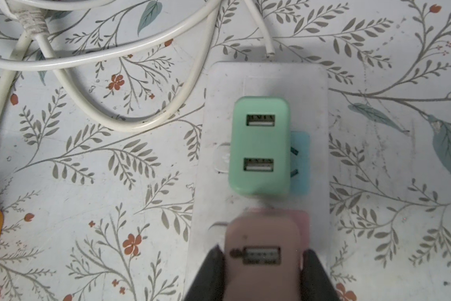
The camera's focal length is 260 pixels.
Q1. Find the real distance, not the image one, between the green charger at (260, 139) and the white power strip at (294, 82). Report lengths in cm.
A1. approx 6.5 centimetres

Q2. Please work out how wide the green charger is. Report lengths in cm.
A2. Maybe 2.5 centimetres.

Q3. Seen from the camera, which is farther off, the white power strip at (294, 82) or the green charger?
A3. I think the white power strip.

Q4. What is the length of the green charger at its widest or tallest, whichever is longer in cm?
A4. I'd guess 3.9 centimetres.

